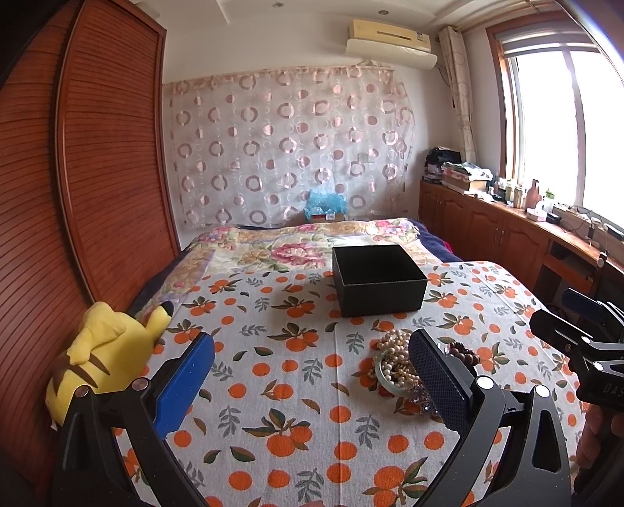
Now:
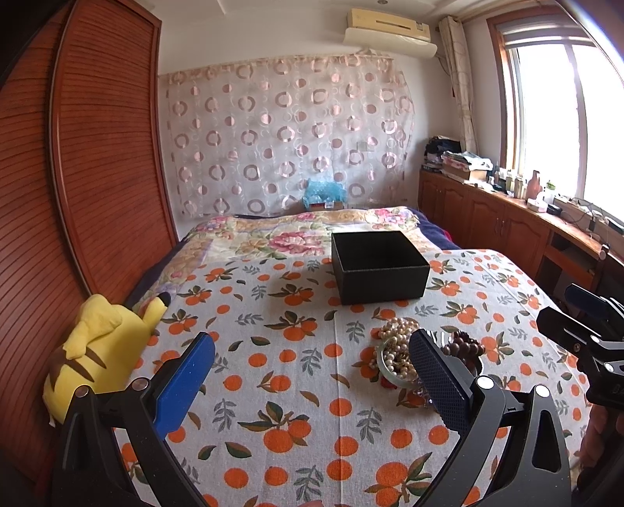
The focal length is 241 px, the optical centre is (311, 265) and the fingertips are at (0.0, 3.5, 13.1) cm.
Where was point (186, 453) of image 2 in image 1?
[191, 457]
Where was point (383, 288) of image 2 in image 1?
[382, 301]
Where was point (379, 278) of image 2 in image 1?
[378, 292]
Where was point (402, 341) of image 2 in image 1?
[399, 351]
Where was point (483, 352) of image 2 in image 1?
[478, 362]
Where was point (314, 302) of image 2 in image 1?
[315, 314]
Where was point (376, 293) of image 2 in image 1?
[375, 305]
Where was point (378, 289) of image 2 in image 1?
[377, 302]
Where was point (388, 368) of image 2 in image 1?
[386, 378]
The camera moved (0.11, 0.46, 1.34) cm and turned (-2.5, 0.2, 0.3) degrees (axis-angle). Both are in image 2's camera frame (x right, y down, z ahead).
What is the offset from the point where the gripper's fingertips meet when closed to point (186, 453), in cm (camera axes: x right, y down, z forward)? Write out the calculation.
In image 1: (191, 457)
Lens distortion: too large to triangulate
Estimated depth ≈ 14.8 cm
Right of the camera ≈ -11.7 cm
Down from the camera ≈ 17.5 cm
From the fingertips = (right, down, depth) − fingertips = (-11.7, 17.5, 14.8) − (0.0, 3.5, 13.1) = (-11.7, 14.0, 1.7) cm
Between the fingers? no
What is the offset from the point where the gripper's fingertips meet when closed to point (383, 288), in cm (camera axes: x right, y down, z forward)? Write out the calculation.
In image 1: (382, 301)
Lens distortion: small
Corrected for the turn = (382, 301) rotated by (2.5, -0.2, -0.3) degrees = (381, 290)
Shift in x = 381 − 383 = -2 px, too small to triangulate
Estimated depth ≈ 31.9 cm
Right of the camera ≈ 9.8 cm
Down from the camera ≈ 3.1 cm
From the fingertips = (right, down, depth) − fingertips = (9.8, 3.1, 31.9) − (0.0, 3.5, 13.1) = (9.8, -0.4, 18.8) cm
Between the fingers? no
